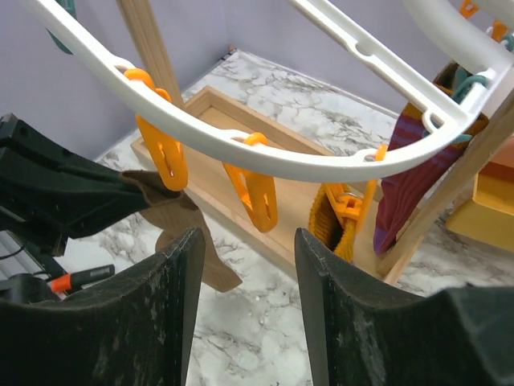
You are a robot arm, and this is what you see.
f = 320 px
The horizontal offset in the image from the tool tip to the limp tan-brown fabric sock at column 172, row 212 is 0.07 m left.
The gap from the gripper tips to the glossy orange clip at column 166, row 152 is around 0.07 m.
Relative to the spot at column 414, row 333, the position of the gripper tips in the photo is higher.
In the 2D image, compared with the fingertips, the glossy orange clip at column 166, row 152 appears higher.
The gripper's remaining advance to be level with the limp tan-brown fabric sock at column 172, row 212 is 0.09 m.
